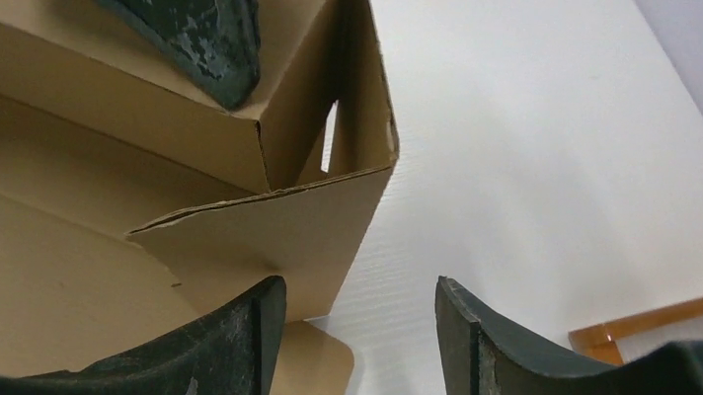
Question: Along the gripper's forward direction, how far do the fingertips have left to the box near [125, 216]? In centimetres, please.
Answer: 9.5 cm forward.

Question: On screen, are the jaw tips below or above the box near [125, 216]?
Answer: Below.

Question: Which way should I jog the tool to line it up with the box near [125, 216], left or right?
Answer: Left!

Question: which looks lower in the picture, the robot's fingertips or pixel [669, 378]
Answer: Pixel [669, 378].

